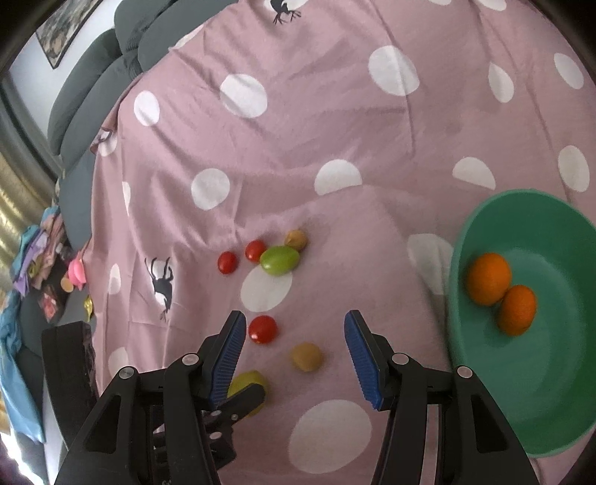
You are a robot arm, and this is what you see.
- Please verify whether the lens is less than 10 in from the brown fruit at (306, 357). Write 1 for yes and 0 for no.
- 1
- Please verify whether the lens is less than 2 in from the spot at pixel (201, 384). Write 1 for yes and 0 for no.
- 0
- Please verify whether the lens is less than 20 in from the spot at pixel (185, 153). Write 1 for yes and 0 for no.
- 1
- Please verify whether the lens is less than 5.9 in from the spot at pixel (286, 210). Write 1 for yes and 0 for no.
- 0
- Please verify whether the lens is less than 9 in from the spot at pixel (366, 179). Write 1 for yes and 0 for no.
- 0
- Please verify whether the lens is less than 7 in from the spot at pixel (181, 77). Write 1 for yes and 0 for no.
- 0
